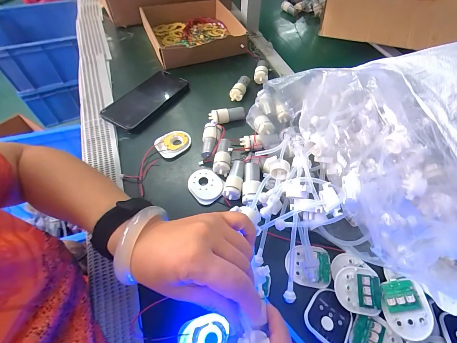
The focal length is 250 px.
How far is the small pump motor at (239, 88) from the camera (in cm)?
53.0
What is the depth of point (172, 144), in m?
0.434
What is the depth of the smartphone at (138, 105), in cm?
49.0
